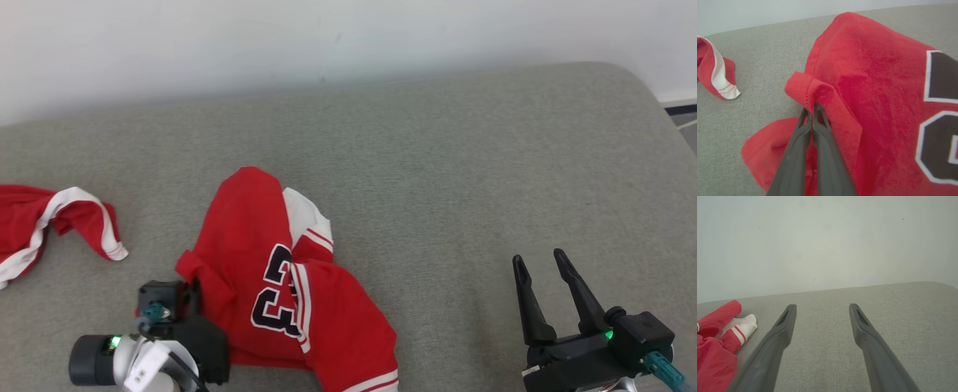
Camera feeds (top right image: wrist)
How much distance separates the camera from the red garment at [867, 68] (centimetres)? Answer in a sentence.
The distance between the lens and the red garment at [867, 68] is 14.0 cm.
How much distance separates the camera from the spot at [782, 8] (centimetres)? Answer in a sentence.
The distance between the lens and the spot at [782, 8] is 39.8 cm.
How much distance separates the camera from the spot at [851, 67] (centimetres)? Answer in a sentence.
The distance between the lens and the spot at [851, 67] is 14.6 cm.
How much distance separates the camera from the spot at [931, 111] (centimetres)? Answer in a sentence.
The distance between the lens and the spot at [931, 111] is 9.7 cm.
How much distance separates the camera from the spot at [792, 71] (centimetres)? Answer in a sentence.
The distance between the lens and the spot at [792, 71] is 18.7 cm.
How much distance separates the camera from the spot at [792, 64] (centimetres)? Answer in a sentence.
The distance between the lens and the spot at [792, 64] is 19.7 cm.
